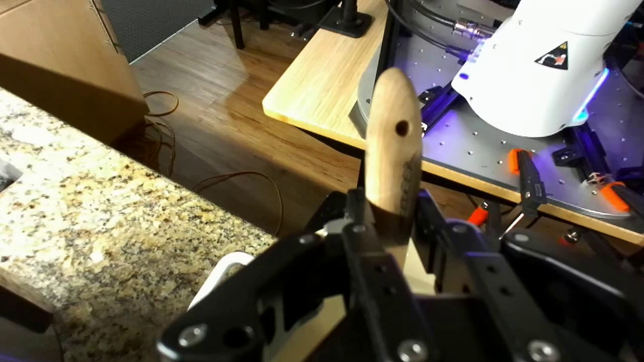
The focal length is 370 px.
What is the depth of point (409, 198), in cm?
15.1
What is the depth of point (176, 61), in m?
2.004
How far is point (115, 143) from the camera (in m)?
1.582
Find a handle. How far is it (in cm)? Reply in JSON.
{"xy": [393, 151], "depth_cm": 14.2}
